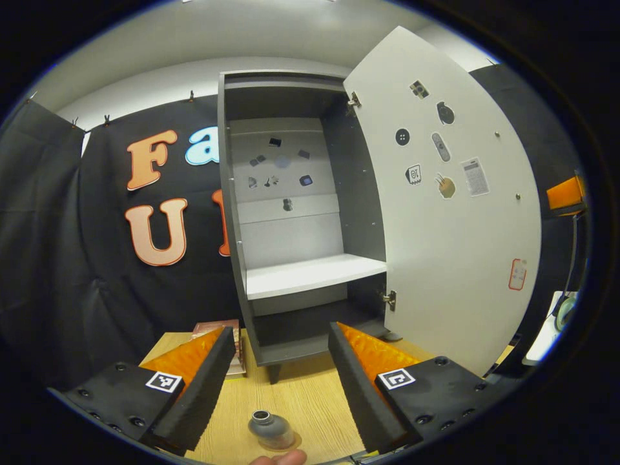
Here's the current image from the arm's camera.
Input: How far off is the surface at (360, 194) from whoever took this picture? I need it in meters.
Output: about 0.607 meters
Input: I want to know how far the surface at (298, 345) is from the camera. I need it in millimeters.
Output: about 468 millimeters
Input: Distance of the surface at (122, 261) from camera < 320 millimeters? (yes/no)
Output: no
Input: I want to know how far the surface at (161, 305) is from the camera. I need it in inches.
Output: about 28.8 inches
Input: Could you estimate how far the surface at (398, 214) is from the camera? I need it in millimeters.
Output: about 433 millimeters
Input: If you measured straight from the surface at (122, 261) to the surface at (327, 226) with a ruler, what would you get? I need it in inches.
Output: about 37.7 inches
